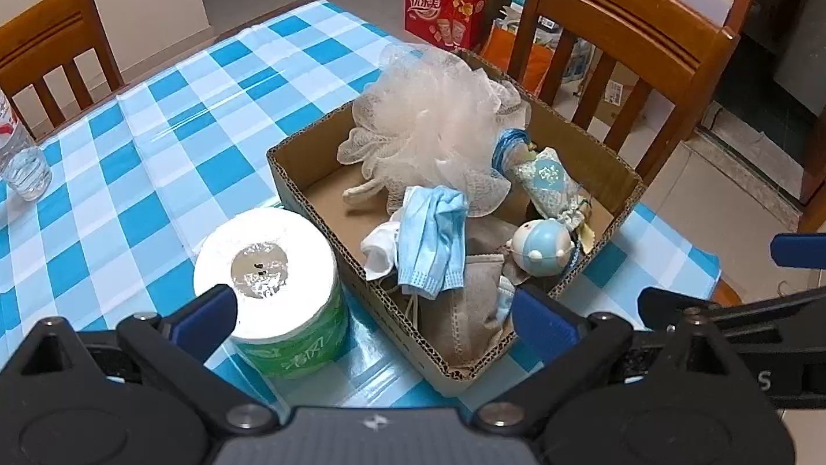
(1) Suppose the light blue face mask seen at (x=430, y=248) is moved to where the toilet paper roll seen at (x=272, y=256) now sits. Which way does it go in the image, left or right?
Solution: left
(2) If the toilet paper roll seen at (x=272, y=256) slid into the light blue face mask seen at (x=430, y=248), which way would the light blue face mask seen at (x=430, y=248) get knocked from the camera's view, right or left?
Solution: right
